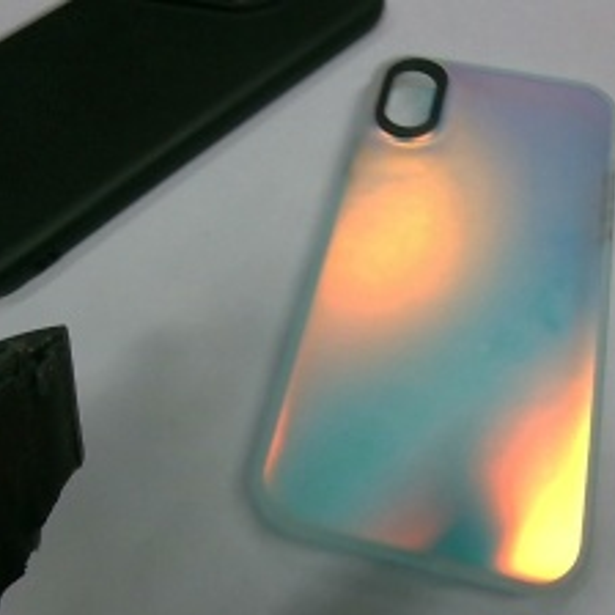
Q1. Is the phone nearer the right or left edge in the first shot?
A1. left

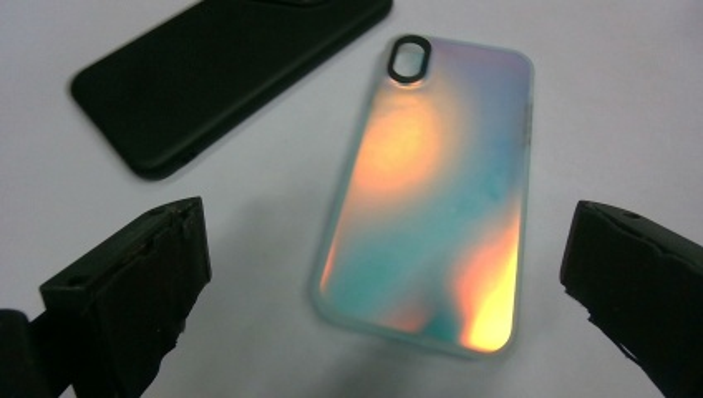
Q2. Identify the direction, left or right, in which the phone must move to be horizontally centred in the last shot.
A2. right

